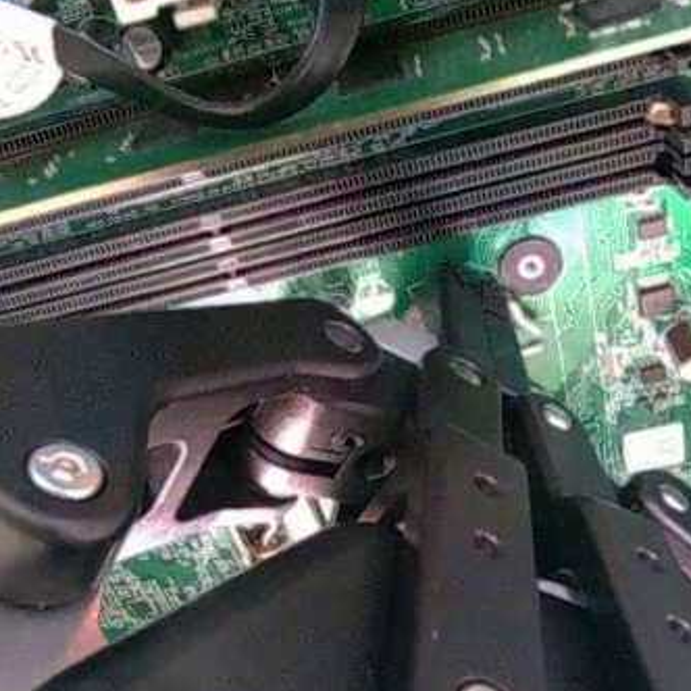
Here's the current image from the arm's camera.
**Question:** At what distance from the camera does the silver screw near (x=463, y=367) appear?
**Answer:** 124 millimetres.

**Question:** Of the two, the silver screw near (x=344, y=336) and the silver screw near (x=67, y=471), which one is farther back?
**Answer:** The silver screw near (x=344, y=336).

